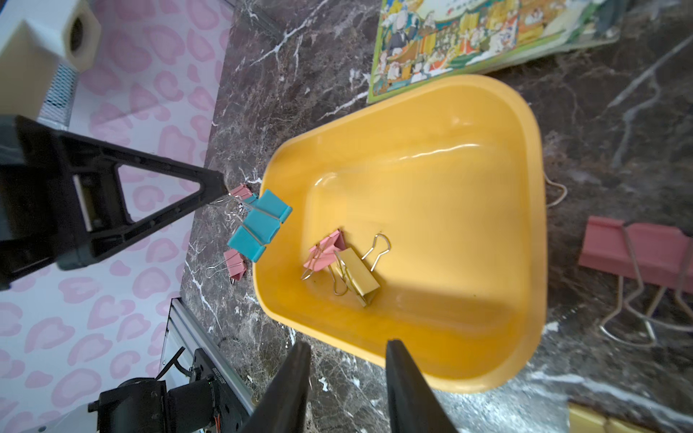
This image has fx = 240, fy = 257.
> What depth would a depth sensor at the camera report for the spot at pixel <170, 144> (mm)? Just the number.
580
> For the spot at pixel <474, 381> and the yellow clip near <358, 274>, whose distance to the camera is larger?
yellow clip near <358, 274>
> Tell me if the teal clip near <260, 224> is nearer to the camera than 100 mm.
no
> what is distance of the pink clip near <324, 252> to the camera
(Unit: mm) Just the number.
251
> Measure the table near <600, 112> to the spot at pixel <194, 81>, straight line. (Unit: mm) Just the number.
734
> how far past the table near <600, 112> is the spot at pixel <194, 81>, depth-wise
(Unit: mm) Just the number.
447
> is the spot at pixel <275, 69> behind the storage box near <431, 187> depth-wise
yes
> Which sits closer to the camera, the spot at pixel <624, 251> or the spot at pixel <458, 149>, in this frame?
spot at pixel <624, 251>
